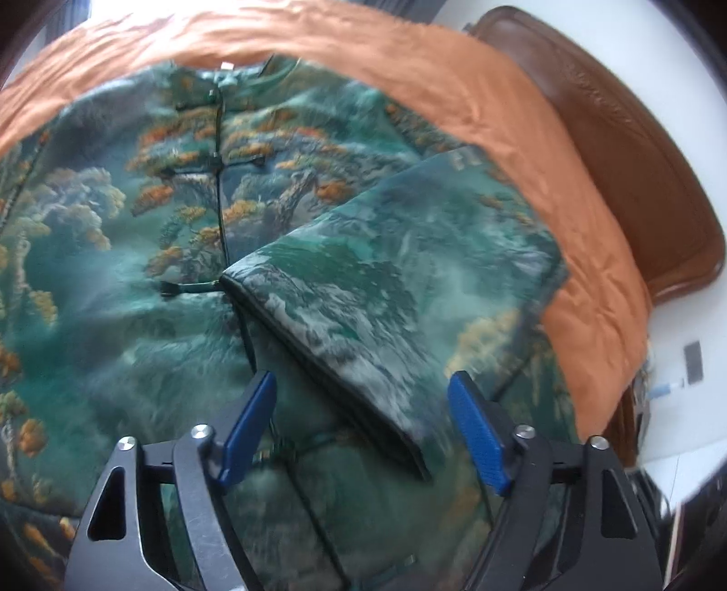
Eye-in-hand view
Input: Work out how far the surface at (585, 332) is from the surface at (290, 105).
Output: about 48.7 centimetres
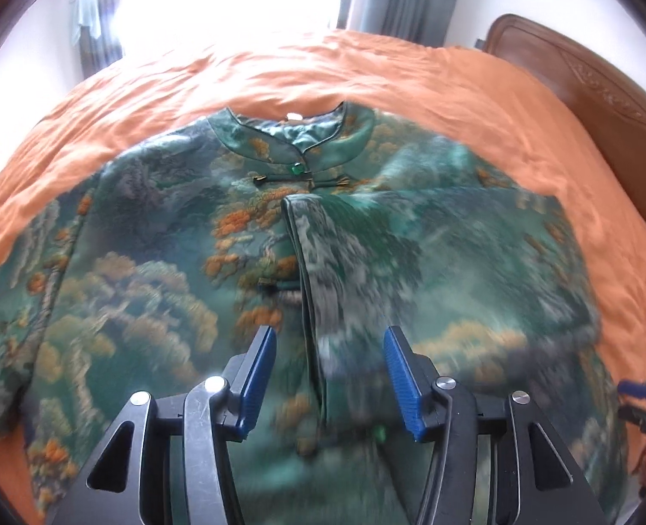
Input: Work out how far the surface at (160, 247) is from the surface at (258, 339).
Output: about 11.1 centimetres
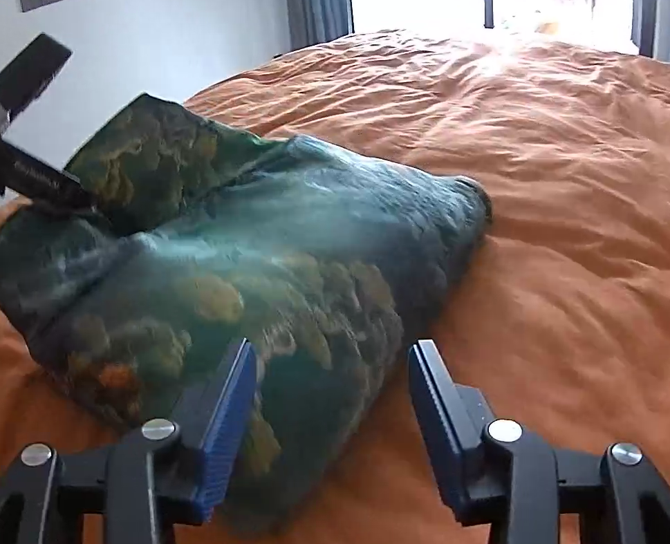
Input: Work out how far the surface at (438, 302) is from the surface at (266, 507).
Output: about 18.2 centimetres
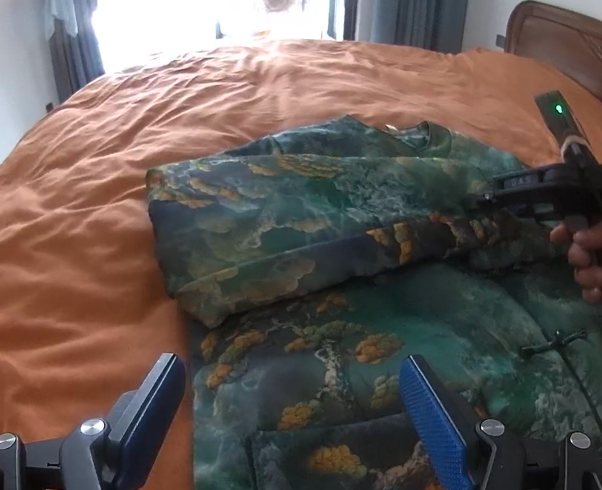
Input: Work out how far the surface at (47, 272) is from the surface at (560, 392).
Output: about 42.2 centimetres
